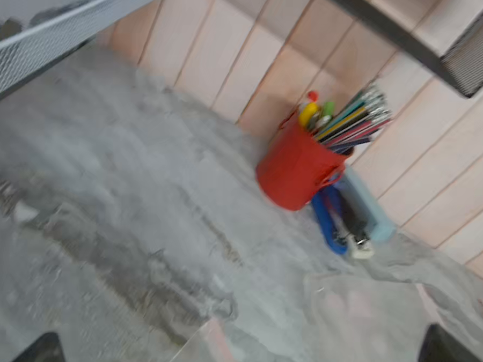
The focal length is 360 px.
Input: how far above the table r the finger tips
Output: Approx. 229 millimeters
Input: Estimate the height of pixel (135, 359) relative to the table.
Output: Approx. 0 millimeters
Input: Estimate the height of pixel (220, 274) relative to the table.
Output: Approx. 0 millimeters
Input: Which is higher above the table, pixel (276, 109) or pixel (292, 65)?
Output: Pixel (292, 65)
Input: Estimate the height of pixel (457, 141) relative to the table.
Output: Approx. 145 millimeters
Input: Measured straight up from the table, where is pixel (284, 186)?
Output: Approx. 30 millimeters
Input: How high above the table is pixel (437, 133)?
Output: Approx. 138 millimeters
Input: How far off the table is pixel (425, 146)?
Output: Approx. 113 millimeters
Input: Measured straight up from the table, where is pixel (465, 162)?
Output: Approx. 127 millimeters
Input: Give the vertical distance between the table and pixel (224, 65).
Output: Approx. 51 millimeters
